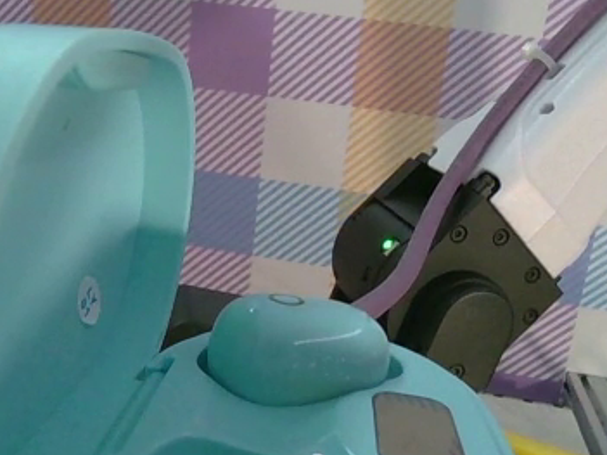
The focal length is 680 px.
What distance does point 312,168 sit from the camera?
2.360 feet

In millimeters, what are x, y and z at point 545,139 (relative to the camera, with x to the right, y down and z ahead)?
(89, -32, 247)

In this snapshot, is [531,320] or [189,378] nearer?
[189,378]

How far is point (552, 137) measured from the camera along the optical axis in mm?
247

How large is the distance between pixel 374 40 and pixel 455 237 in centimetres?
47.4

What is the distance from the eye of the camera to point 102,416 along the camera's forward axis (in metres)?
0.09

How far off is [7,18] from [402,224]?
0.63 metres

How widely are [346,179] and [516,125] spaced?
45.9 centimetres

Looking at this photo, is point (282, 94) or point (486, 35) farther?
point (282, 94)

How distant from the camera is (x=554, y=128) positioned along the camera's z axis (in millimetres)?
248

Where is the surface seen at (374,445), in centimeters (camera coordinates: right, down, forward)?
(0.8, 2.3, 7.3)

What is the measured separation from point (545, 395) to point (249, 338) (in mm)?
732

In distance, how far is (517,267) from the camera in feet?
0.82

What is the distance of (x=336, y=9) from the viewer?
2.206 ft

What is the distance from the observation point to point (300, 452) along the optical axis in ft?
0.23

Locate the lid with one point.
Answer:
(0, 296)

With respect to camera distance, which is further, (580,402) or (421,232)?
(580,402)

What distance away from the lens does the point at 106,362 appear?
3.91 inches
